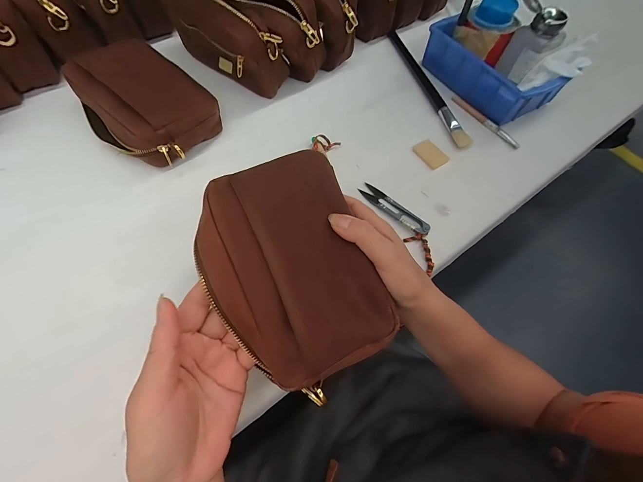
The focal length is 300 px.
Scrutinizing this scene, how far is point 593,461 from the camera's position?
7.64 inches

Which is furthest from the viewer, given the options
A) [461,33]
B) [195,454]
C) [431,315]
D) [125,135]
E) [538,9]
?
[461,33]

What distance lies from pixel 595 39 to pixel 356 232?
0.453 meters

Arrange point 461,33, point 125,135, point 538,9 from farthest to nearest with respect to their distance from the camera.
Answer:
point 461,33 → point 538,9 → point 125,135

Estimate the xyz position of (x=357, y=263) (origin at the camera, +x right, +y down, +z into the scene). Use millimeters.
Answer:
(30, 19, 256)

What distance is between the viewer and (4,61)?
401mm

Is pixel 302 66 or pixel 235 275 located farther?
pixel 302 66

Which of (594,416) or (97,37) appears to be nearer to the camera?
(594,416)

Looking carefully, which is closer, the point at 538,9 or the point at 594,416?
the point at 594,416

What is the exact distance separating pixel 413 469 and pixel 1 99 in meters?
0.670

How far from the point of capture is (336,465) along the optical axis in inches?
14.09

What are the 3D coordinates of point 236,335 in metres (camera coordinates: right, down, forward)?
(-0.062, 0.069, 0.220)

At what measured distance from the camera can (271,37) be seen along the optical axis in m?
0.386

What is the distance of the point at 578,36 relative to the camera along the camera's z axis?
1.389ft

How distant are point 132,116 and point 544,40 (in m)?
0.559

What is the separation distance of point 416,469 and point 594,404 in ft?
0.523

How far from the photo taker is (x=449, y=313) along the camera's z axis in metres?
0.281

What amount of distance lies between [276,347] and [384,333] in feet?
0.307

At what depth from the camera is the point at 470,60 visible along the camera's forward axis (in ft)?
1.458

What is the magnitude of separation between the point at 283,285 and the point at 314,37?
1.219ft

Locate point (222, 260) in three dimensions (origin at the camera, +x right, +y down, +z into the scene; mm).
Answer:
(-71, 14, 216)

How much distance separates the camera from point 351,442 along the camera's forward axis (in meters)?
0.371

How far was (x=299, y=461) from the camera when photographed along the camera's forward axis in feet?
1.324
